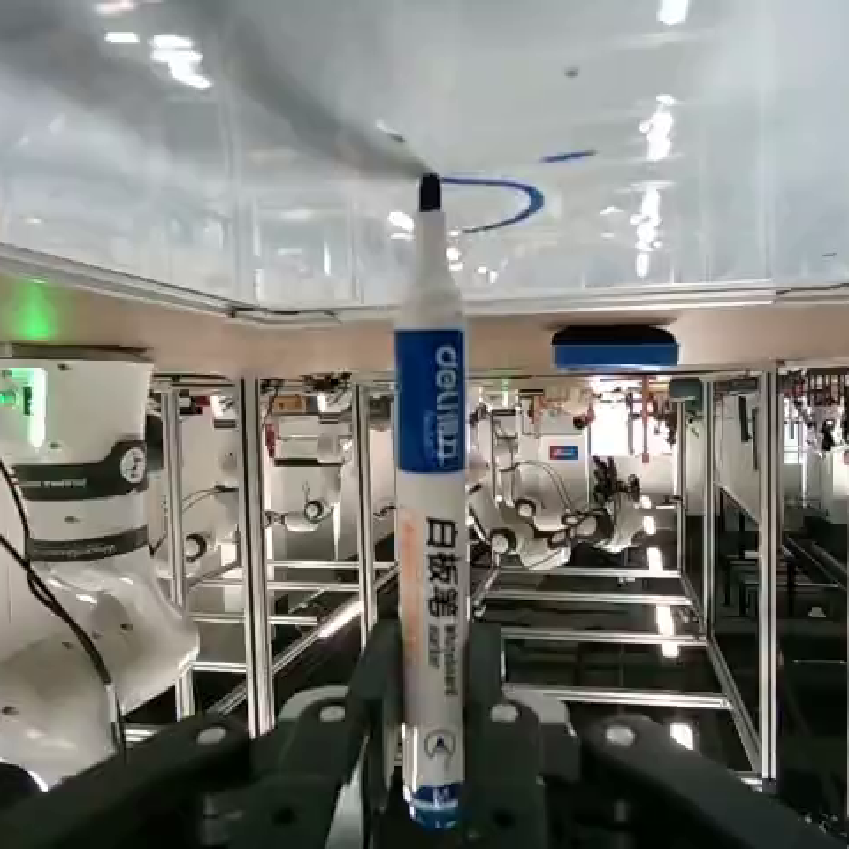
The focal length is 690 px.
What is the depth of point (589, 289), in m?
0.301
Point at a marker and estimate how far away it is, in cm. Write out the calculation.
Location: (430, 319)
Endpoints: (398, 501), (463, 501)
Apparent size = 463 - 398 = 65 px
Actual size: about 1.3 cm
Depth = focal length * actual size / apparent size = 690 * 1.3 / 65 = 13.8 cm
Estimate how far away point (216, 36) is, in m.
0.083
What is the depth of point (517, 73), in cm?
9.5
